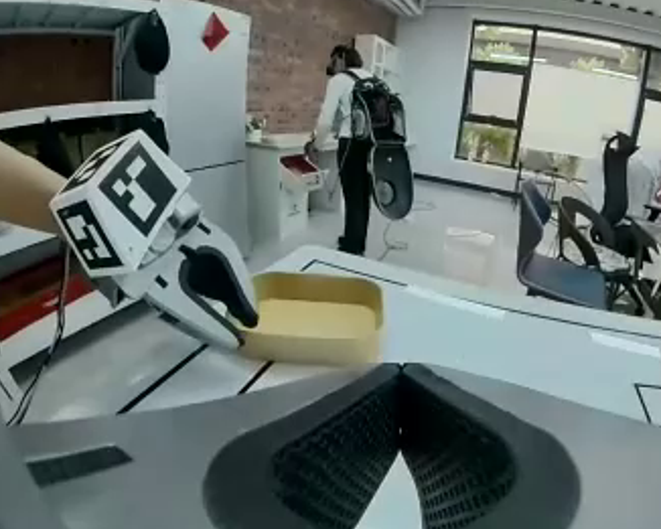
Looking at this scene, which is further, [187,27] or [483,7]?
[483,7]

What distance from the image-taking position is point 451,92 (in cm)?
381.9

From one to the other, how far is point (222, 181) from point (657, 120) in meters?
5.31

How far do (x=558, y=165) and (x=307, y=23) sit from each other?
3.88m

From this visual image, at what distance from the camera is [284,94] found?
268.2cm

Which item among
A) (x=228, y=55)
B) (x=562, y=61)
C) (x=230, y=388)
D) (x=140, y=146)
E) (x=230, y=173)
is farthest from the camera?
(x=562, y=61)

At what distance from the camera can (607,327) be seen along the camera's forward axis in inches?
13.79

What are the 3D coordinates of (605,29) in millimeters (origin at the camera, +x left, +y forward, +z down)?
(-3496, 2260, -3059)

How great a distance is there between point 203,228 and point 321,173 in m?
2.14

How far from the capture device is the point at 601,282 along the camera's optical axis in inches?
42.44

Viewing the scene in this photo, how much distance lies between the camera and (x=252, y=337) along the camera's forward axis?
1.039ft

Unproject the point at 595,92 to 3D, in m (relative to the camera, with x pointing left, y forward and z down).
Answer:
(-3.559, 2.785, -2.316)

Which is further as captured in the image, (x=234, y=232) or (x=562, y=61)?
(x=562, y=61)

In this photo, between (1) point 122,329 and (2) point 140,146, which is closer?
(2) point 140,146

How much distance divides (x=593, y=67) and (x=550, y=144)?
1.29m

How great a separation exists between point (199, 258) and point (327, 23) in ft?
11.47

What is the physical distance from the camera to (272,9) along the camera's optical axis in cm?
213.6

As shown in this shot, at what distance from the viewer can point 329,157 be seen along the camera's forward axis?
2790 mm

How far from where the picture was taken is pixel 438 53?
143.21 inches

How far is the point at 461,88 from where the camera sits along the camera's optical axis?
3.71 meters

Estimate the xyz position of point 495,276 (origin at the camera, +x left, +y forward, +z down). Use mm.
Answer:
(-1243, 2124, 121)

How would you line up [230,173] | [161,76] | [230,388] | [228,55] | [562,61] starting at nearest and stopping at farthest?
[230,388]
[161,76]
[228,55]
[230,173]
[562,61]

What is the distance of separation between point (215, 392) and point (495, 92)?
4.82 meters
